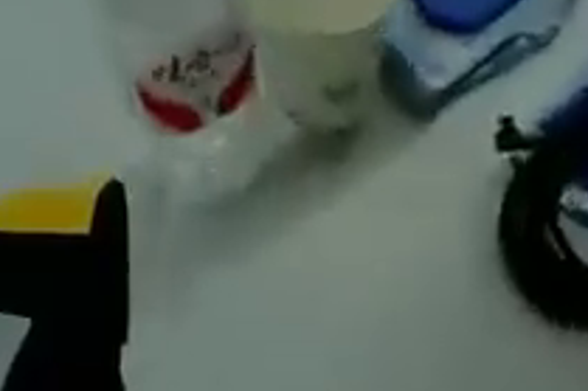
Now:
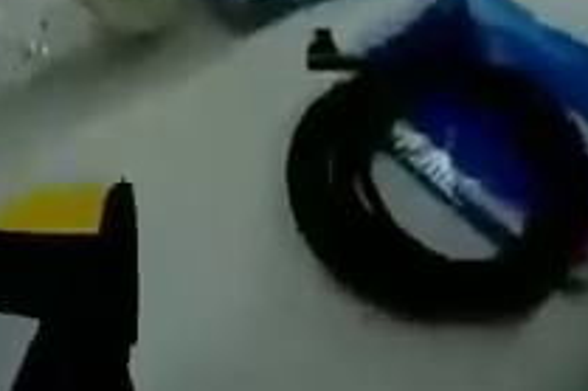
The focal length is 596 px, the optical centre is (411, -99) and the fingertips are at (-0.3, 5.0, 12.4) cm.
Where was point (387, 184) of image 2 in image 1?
[568, 238]
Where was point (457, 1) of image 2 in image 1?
out of view
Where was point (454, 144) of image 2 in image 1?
out of view
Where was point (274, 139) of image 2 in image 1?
[473, 213]
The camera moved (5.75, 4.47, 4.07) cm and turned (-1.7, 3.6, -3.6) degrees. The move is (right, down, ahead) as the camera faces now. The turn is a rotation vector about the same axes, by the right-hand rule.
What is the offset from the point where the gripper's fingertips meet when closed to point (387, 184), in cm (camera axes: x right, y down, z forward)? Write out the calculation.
In image 1: (568, 238)
Lens distortion: too large to triangulate
Estimated depth ≈ 20.8 cm
Right of the camera ≈ -0.9 cm
Down from the camera ≈ 10.7 cm
From the fingertips = (right, down, depth) - fingertips = (-0.9, 10.7, 20.8) - (-0.3, 5.0, 12.4) = (-0.6, 5.7, 8.4) cm
Between the fingers? no
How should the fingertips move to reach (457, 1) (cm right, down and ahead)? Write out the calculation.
In image 1: out of view, so can't triangulate
Estimated depth ≈ 24.0 cm
Right of the camera = (x - centre x) · depth / focal length = (457 - 411) · 24.0 / 596 = 1.9 cm
Down from the camera = (y - centre y) · depth / focal length = (1 - (-99)) · 24.0 / 596 = 4.0 cm
From the fingertips = (right, down, depth) - fingertips = (1.9, 4.0, 24.0) - (-0.3, 5.0, 12.4) = (2.2, -1.0, 11.6) cm
Between the fingers? no
